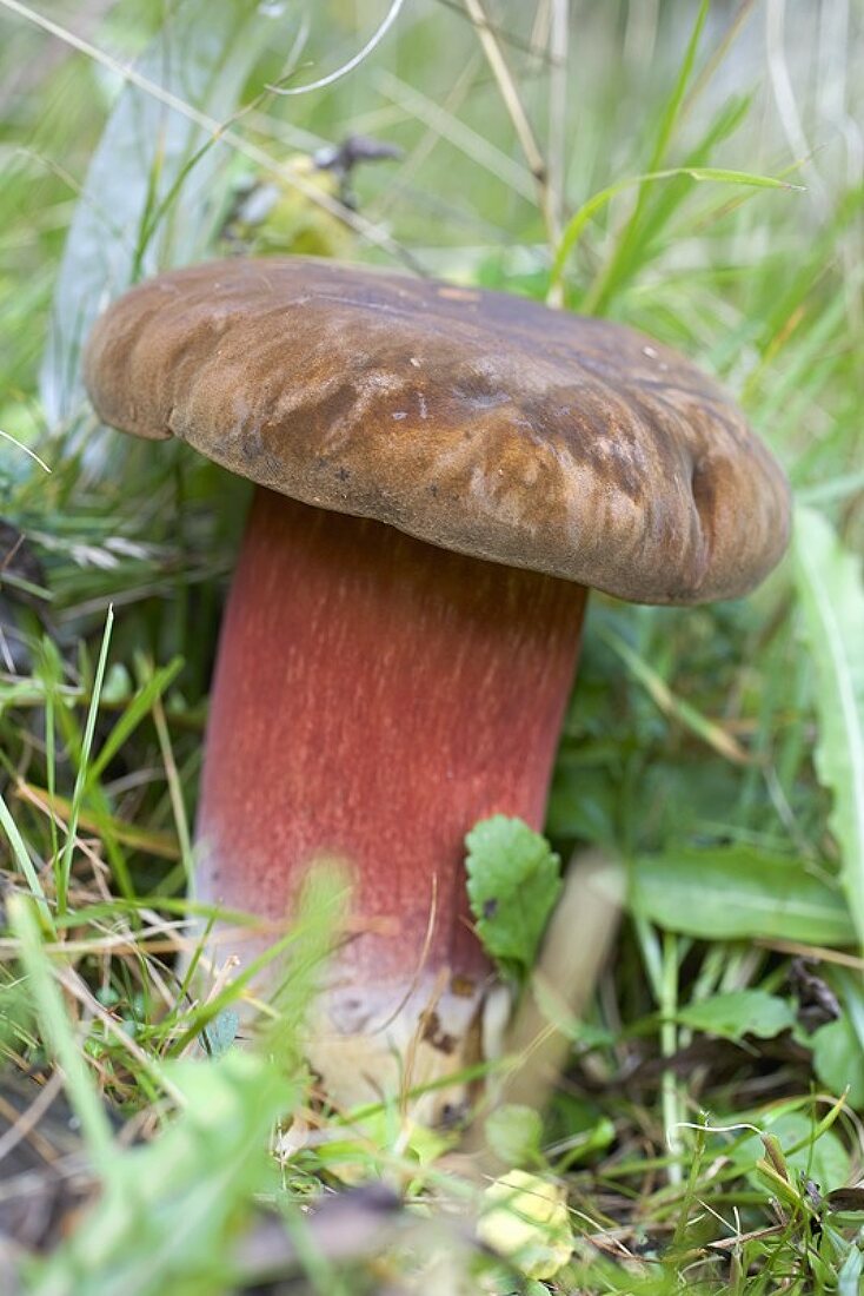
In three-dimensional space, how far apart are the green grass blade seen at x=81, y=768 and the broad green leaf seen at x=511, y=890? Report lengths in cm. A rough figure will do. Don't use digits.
eight centimetres

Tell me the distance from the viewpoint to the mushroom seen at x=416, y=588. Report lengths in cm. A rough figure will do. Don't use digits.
twenty-six centimetres

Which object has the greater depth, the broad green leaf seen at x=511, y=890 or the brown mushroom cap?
the broad green leaf

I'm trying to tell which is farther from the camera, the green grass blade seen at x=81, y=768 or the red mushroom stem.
the red mushroom stem

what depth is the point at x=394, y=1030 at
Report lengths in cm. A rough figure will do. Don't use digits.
twenty-seven centimetres

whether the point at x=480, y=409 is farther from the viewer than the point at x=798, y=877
nope

